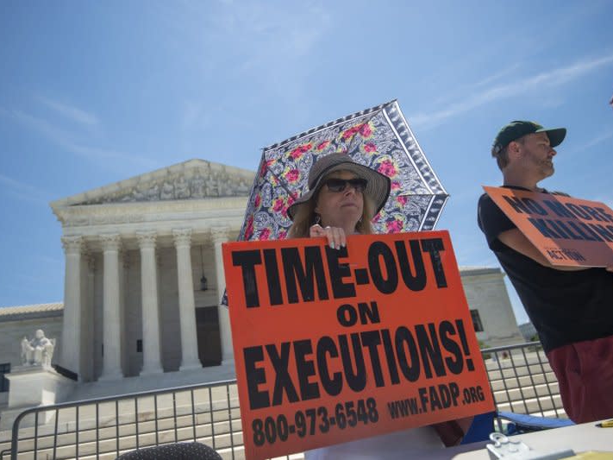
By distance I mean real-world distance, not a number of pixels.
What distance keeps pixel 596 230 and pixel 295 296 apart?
7.93 ft

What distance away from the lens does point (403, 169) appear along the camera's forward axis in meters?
4.72

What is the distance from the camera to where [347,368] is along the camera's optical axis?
1.93 meters

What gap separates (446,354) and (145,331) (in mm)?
26193

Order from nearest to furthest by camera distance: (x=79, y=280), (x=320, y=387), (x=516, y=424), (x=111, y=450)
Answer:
(x=320, y=387)
(x=516, y=424)
(x=111, y=450)
(x=79, y=280)

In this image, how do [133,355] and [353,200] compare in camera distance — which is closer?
[353,200]

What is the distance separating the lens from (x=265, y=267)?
2.07 meters

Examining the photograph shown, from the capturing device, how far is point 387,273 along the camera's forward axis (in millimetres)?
2234

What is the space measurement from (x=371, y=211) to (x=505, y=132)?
1289 mm

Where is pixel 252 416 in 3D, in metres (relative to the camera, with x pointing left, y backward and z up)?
(0.23, -1.74, -0.78)

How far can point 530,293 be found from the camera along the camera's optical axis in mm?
3188

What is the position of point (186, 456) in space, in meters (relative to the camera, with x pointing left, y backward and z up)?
(0.66, -2.29, -1.25)

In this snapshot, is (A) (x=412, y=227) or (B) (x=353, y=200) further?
(A) (x=412, y=227)

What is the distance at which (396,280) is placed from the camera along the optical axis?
2.21 m

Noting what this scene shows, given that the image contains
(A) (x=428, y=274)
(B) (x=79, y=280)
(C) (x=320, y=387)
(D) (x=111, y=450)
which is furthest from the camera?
(B) (x=79, y=280)

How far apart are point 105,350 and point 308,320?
1033 inches

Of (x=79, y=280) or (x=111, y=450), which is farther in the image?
(x=79, y=280)

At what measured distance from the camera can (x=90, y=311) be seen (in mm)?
27848

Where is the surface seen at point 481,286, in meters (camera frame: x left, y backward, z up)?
(-15.48, -37.33, -5.04)

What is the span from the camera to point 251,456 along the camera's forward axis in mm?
1674

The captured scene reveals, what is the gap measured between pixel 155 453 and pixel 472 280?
38.5m

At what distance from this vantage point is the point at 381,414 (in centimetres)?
188

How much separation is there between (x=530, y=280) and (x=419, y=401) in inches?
66.6
